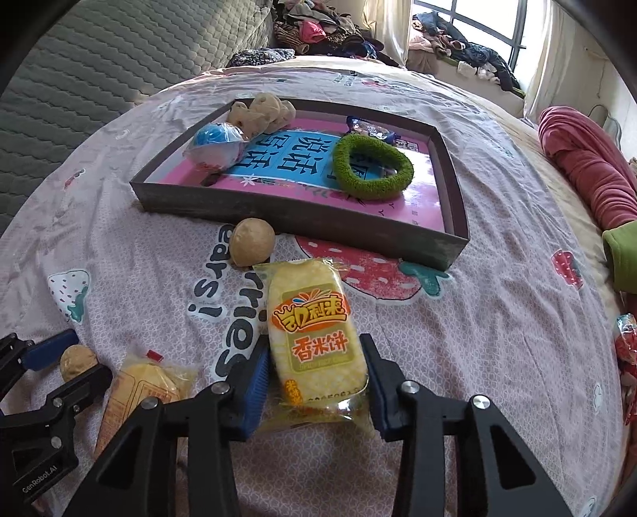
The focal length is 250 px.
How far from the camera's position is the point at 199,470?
4.0cm

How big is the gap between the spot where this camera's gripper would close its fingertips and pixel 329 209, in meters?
0.086

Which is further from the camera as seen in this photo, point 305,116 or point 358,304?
point 305,116

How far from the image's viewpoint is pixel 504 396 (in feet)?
0.346

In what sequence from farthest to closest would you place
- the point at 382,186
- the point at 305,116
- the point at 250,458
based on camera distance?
1. the point at 305,116
2. the point at 382,186
3. the point at 250,458

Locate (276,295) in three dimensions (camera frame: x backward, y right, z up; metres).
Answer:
(-0.116, -0.019, -0.008)

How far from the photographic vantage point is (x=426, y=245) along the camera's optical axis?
15.7 centimetres

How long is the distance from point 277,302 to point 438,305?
106mm

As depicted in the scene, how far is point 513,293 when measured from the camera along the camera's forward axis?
0.152m

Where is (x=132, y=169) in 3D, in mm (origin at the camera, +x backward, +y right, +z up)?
(-235, -247, 146)

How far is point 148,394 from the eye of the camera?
8.2cm

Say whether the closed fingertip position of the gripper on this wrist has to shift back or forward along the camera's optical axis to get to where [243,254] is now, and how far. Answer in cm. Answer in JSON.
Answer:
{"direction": "forward", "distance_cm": 2.6}

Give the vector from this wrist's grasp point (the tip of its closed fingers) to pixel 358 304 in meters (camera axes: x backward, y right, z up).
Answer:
(-0.018, 0.024, 0.020)

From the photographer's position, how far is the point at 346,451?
0.093 m

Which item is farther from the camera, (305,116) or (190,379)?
(305,116)

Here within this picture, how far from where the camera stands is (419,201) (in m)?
0.205

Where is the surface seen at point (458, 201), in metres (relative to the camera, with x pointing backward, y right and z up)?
(-0.174, 0.120, 0.065)

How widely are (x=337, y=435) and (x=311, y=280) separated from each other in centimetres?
7.7

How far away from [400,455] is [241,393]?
0.083 meters

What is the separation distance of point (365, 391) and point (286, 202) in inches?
4.99

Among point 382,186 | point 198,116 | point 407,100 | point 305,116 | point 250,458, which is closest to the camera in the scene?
point 250,458

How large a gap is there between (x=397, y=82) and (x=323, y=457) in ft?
2.767

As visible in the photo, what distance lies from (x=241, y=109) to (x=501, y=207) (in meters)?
0.324

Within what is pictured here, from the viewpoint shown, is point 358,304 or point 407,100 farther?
point 407,100

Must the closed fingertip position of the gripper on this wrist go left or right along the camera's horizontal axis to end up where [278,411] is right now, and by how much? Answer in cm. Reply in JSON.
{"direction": "left", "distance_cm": 1.8}

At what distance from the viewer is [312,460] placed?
0.090 m

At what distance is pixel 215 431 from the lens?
5.4cm
